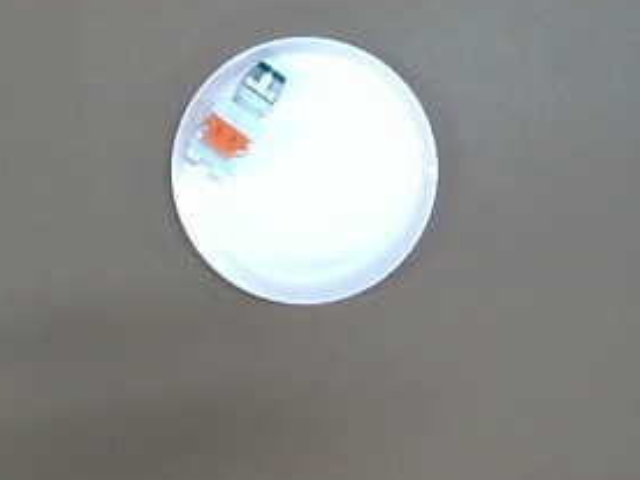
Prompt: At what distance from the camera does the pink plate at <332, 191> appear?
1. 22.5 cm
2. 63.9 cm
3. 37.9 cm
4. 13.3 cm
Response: 2

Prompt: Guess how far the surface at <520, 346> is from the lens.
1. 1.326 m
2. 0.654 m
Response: 2

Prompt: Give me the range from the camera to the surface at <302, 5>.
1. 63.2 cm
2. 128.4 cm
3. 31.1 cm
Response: 1

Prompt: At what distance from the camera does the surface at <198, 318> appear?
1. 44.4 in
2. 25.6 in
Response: 2

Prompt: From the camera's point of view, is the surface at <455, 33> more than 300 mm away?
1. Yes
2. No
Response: 1

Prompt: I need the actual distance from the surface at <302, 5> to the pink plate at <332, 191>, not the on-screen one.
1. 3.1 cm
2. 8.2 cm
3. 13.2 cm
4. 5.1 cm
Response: 3

